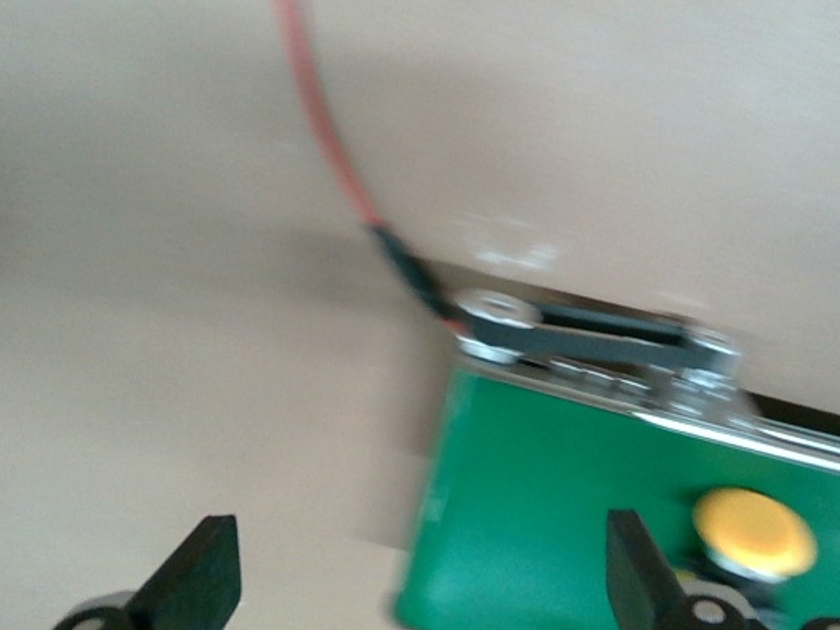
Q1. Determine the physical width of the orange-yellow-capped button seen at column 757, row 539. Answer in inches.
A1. The orange-yellow-capped button seen at column 757, row 539: about 1.3 in.

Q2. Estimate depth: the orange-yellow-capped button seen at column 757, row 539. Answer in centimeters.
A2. It's roughly 25.6 cm from the lens.

